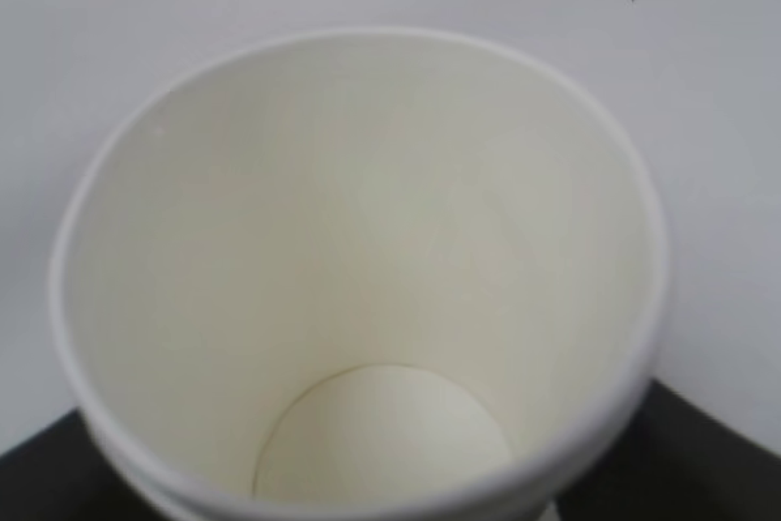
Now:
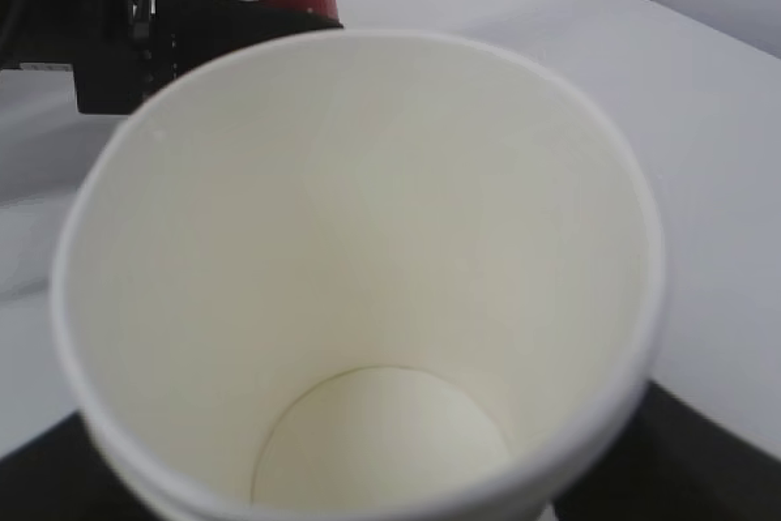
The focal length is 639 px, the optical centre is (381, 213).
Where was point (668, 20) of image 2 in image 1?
out of view
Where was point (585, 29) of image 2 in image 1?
out of view
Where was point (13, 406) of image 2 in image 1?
[25, 115]
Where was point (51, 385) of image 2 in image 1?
[55, 100]
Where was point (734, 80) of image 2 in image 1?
out of view
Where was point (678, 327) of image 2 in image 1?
out of view
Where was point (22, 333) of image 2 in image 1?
[15, 80]
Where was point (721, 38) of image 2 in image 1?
out of view
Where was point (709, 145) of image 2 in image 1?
out of view
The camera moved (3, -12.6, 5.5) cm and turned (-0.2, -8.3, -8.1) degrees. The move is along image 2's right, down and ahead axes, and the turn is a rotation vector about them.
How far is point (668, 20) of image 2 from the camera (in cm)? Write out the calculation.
Same point in image 1: out of view, so can't triangulate
Depth by eye ≈ 38.6 cm
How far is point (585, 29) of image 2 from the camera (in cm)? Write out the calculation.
Same point in image 1: out of view, so can't triangulate
Depth by eye ≈ 38.6 cm
